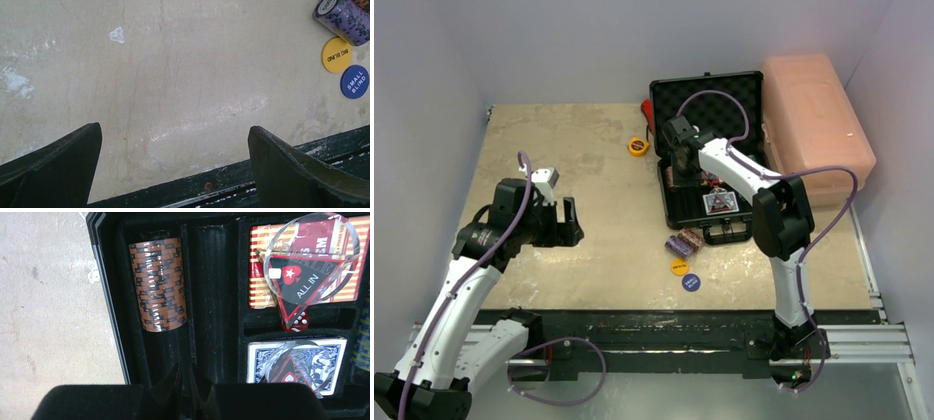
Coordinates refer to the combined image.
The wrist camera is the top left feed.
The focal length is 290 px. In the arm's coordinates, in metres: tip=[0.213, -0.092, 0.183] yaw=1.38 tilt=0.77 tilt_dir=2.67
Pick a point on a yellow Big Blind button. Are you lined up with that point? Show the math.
Yellow Big Blind button: pixel (336, 54)
Where the gripper would land if lowered straight down: (138, 88)
Offset right in the image ≈ 0.262 m
Offset up in the image ≈ 0.039 m
Image right, in the arm's axes = (cos(yaw), sin(yaw)) = (cos(1.38), sin(1.38)) = (0.190, 0.982)
Image up, in the arm's axes = (-sin(yaw), cos(yaw)) = (-0.982, 0.190)
Move = offset right × image right + offset up × image up = 0.262 × (0.190, 0.982) + 0.039 × (-0.982, 0.190) = (0.011, 0.265) m
Goal = tip + move = (0.213, -0.092) + (0.011, 0.265) = (0.224, 0.173) m
Length of the move = √(0.011² + 0.265²) = 0.265 m
Lined up (within 0.02 m)? 0.265 ≥ 0.02, so no
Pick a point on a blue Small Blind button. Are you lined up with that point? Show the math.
Blue Small Blind button: pixel (354, 82)
Where the gripper would land if lowered straight down: (138, 88)
Offset right in the image ≈ 0.297 m
Offset up in the image ≈ 0.002 m
Image right, in the arm's axes = (cos(yaw), sin(yaw)) = (cos(1.38), sin(1.38)) = (0.190, 0.982)
Image up, in the arm's axes = (-sin(yaw), cos(yaw)) = (-0.982, 0.190)
Move = offset right × image right + offset up × image up = 0.297 × (0.190, 0.982) + 0.002 × (-0.982, 0.190) = (0.054, 0.292) m
Goal = tip + move = (0.213, -0.092) + (0.054, 0.292) = (0.267, 0.200) m
Length of the move = √(0.054² + 0.292²) = 0.297 m
Lined up (within 0.02 m)? 0.297 ≥ 0.02, so no
